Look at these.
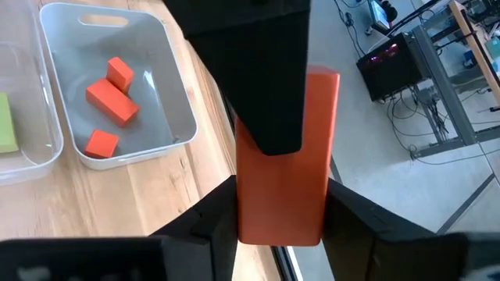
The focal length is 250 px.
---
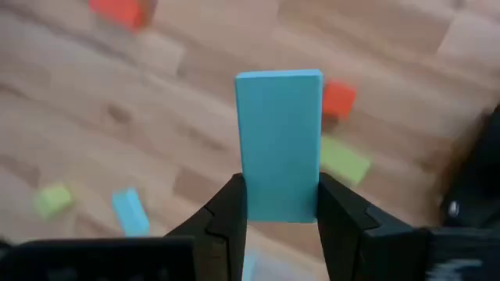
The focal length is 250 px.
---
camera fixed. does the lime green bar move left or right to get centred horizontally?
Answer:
Left
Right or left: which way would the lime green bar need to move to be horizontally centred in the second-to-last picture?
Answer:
Right
